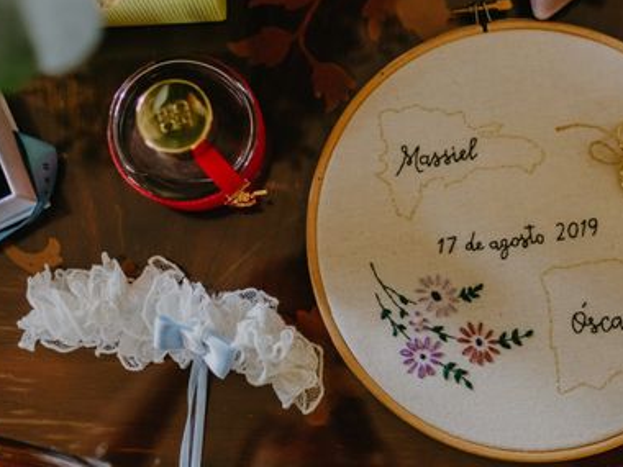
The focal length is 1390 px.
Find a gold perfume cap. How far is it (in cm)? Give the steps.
Pixel: (174, 115)
Endpoints: (136, 117), (212, 115)
Apparent size = √((212 - 136)² + (117 - 115)²) = 76 px
True size ≈ 3.2 cm
Distance = focal length × true size / apparent size = 1390 × 3.2 / 76 = 58.5 cm
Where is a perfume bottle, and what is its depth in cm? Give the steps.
Pixel: (189, 135)
Endpoints: (122, 86), (264, 192)
Apparent size = √((264 - 122)² + (192 - 86)²) = 177 px
True size ≈ 8.0 cm
Distance = focal length × true size / apparent size = 1390 × 8.0 / 177 = 62.8 cm
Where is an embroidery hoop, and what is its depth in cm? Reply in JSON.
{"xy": [582, 151], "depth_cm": 64.3}
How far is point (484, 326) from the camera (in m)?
0.63
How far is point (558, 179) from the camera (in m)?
0.64
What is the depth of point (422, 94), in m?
0.65
